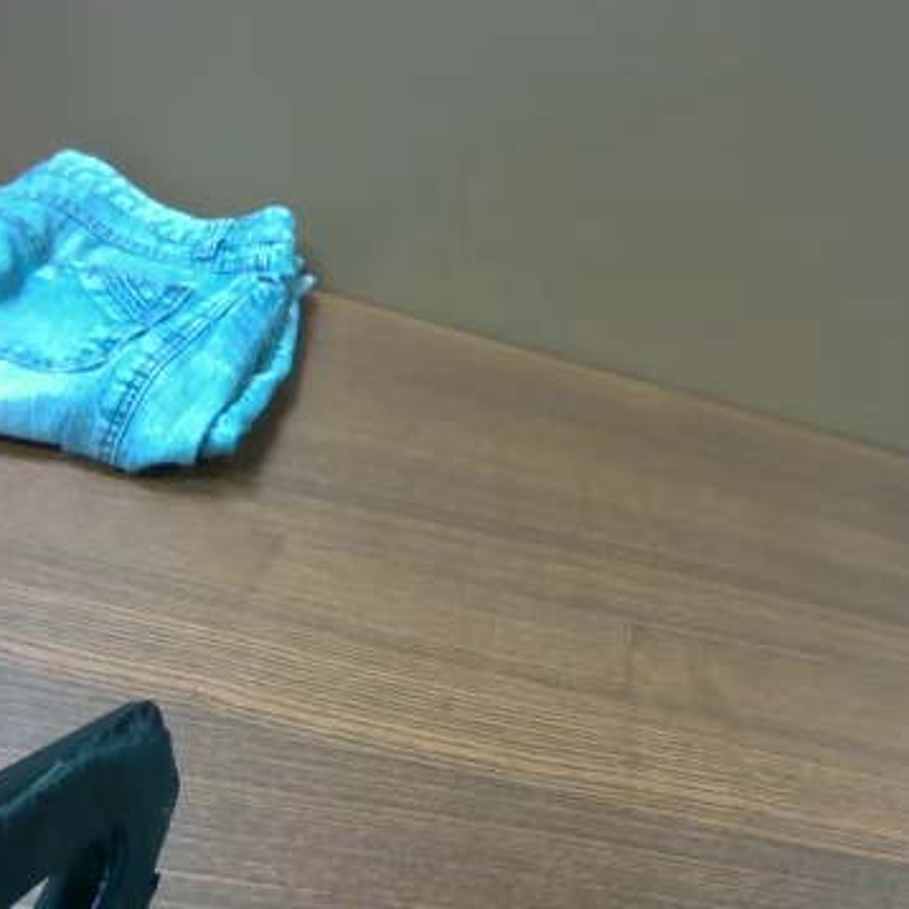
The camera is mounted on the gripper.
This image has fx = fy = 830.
Projected onto the approach axis, the distance from the fingertips to the blue garment seen at (54,313) comes to 0.342 meters.
Measured against the claw, the blue garment seen at (54,313) lies left.
